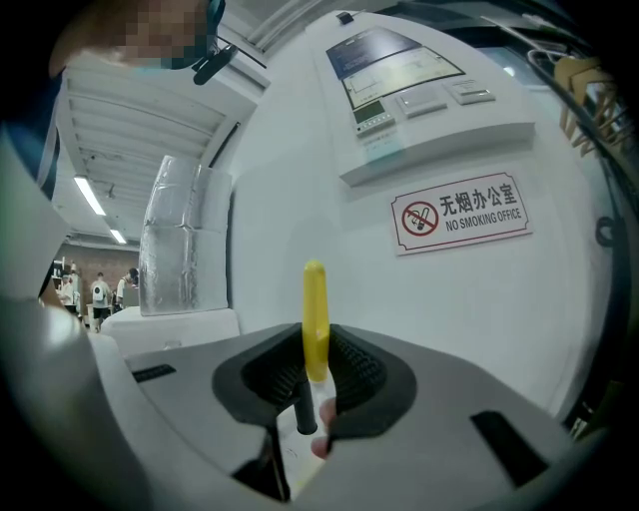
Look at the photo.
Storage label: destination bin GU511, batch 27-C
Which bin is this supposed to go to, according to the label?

Bin GU511

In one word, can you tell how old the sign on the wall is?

Unknown

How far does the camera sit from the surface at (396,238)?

261 millimeters

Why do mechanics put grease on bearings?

Grease reduces friction and wear so the bearings turn smoothly and last longer.

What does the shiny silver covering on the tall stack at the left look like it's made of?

It looks like it's made of foil or a shiny plastic wrap.

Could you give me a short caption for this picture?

Gripper view inside a white-walled office

